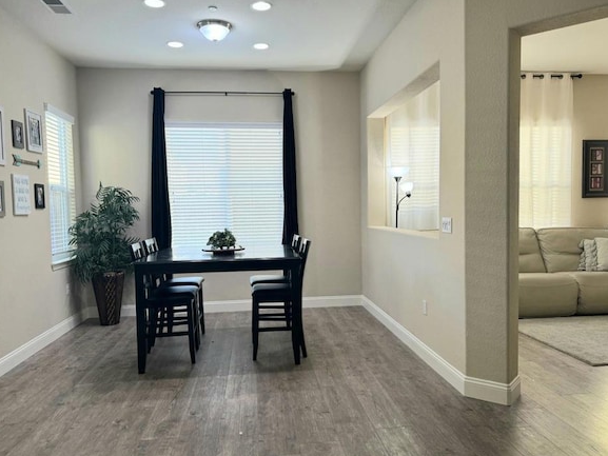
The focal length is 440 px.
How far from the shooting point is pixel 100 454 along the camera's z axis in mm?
2238

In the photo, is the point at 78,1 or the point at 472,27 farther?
the point at 78,1

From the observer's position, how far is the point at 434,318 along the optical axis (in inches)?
132

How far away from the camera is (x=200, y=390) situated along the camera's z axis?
3.03 metres

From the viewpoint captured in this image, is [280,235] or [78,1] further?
[280,235]

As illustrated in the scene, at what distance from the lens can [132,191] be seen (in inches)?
207

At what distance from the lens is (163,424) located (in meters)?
2.54

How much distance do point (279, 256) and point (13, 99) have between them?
263 cm

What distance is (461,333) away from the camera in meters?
2.89

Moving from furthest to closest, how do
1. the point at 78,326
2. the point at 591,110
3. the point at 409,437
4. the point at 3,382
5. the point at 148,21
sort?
the point at 591,110 → the point at 78,326 → the point at 148,21 → the point at 3,382 → the point at 409,437

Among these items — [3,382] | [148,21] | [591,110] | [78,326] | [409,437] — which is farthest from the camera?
[591,110]

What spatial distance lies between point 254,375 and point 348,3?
305 cm

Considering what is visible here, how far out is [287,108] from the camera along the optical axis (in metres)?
5.35

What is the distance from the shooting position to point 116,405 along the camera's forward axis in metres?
2.80

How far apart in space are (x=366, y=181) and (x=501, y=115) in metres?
2.70

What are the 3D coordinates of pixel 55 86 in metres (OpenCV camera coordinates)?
(-2.58, -1.47, 4.59)

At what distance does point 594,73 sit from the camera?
18.6ft

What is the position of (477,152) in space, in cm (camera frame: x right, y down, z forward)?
(110, -48, 275)

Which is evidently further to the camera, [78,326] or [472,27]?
[78,326]

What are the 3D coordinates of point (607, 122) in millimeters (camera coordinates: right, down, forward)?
(3985, -1383, 5724)

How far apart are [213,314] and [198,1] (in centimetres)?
338

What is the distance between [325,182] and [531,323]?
9.23ft

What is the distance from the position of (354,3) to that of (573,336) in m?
3.55
